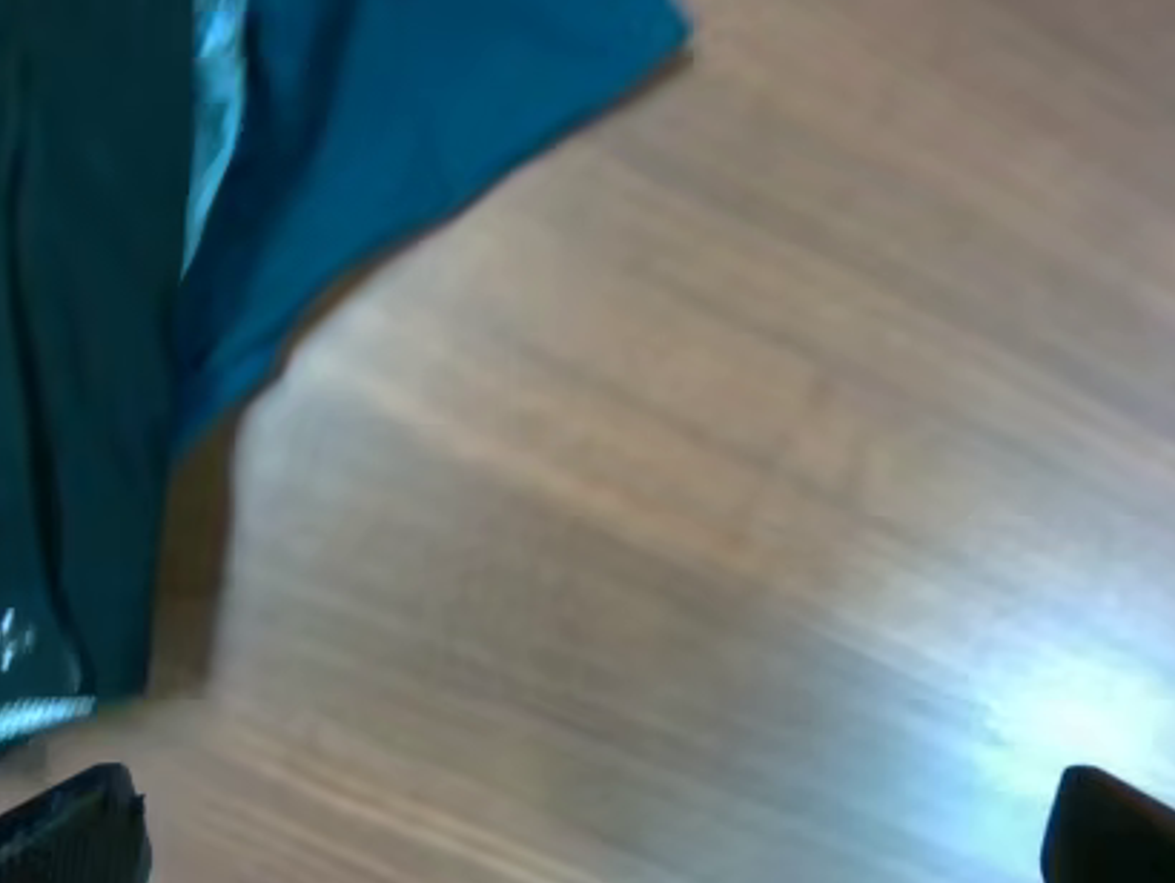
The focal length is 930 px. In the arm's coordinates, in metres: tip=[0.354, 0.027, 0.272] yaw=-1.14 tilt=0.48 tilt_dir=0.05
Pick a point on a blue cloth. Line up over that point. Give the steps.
Blue cloth: at (434, 67)
Going straight down, the gripper lands at: (467, 554)
Error right in the picture ≈ -0.015 m
Error up in the picture ≈ 0.190 m
Picture right, in the arm's axes = (cos(yaw), sin(yaw)) = (cos(-1.14), sin(-1.14)) = (0.418, -0.909)
Picture up, in the arm's axes = (-sin(yaw), cos(yaw)) = (0.909, 0.418)
Move = error right · picture right + error up · picture up = -0.015 · (0.418, -0.909) + 0.190 · (0.909, 0.418) = (0.166, 0.093) m
New position = tip + move = (0.354, 0.027) + (0.166, 0.093) = (0.520, 0.120) m
Length of the move = √(0.166² + 0.093²) = 0.190 m
Lined up before the move (within 0.02 m)? 0.190 ≥ 0.02, so no
